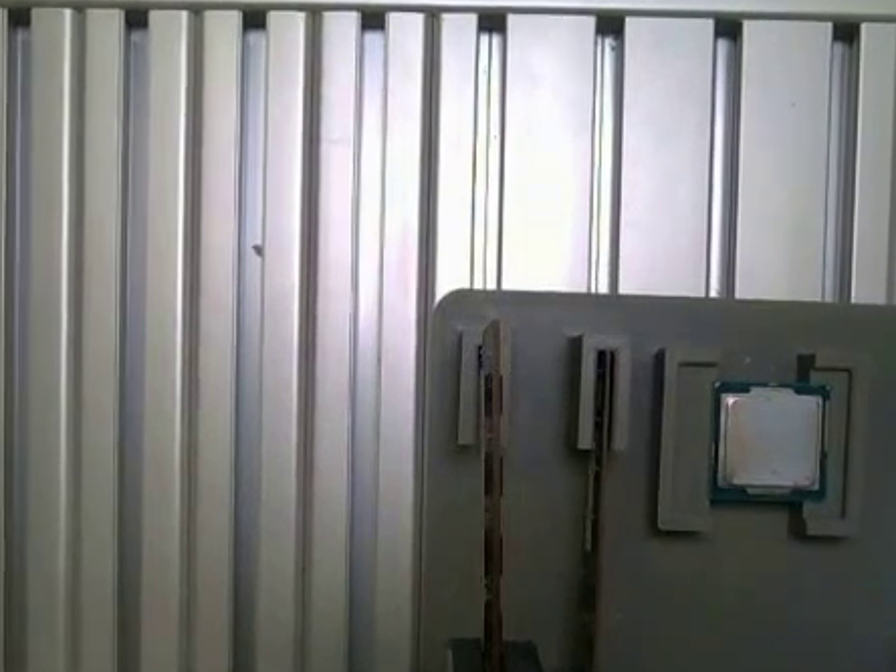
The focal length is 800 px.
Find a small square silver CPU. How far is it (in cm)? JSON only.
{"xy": [769, 424], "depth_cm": 24.8}
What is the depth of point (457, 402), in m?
0.26
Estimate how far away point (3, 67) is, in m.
0.27
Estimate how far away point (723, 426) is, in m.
0.25
